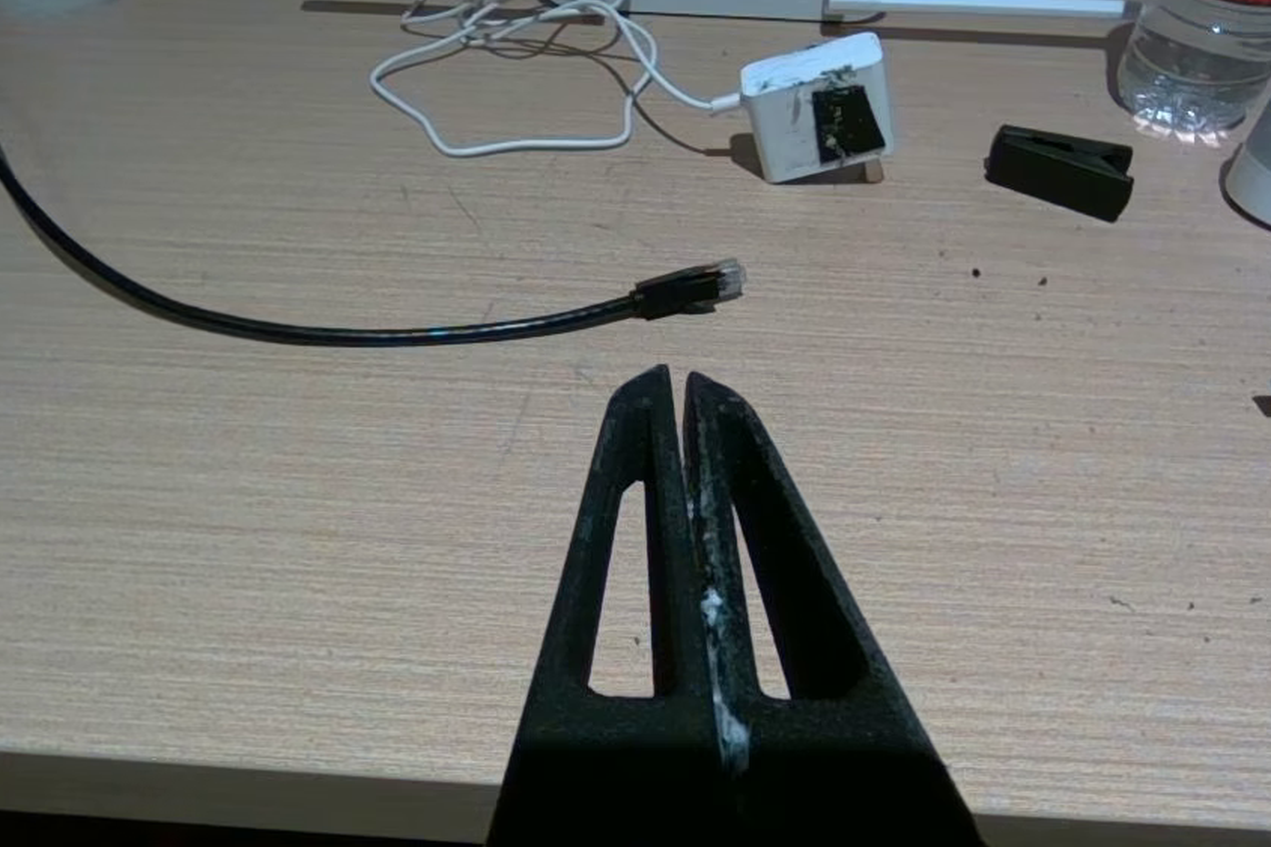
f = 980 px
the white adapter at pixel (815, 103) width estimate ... 6 cm
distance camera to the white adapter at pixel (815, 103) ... 42 cm
